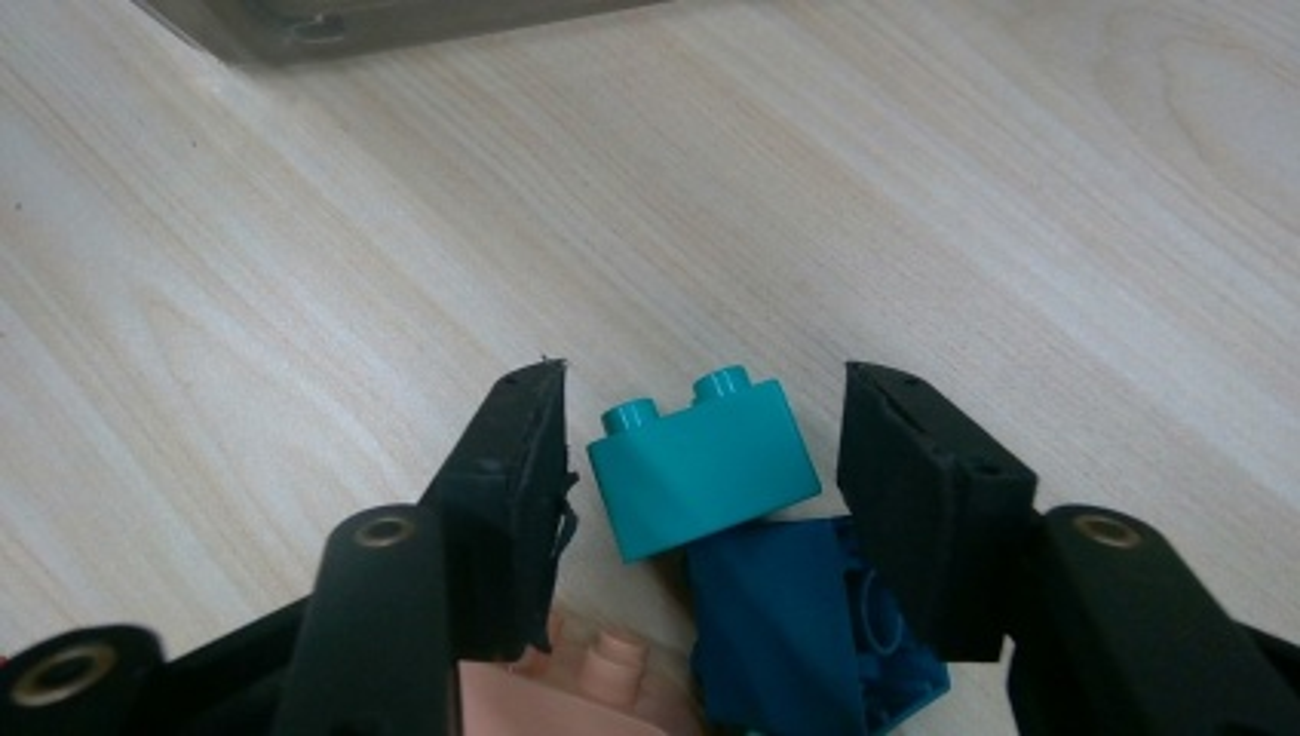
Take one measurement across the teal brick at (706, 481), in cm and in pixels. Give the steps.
Actual span ≈ 1.9 cm
Edge pixels: (681, 408), (724, 530)
Span in pixels = sqrt((724 - 681)^2 + (530 - 408)^2) = 129 px
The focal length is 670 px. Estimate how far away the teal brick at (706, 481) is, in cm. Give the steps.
Distance = focal length * actual span / span in pixels = 670 * 1.9 / 129 = 9.9 cm
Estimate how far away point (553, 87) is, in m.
0.15
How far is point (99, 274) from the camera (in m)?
0.15
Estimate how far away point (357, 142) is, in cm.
15.0
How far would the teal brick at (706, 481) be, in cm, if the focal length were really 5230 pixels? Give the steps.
Distance = focal length * actual span / span in pixels = 5230 * 1.9 / 129 = 77.0 cm
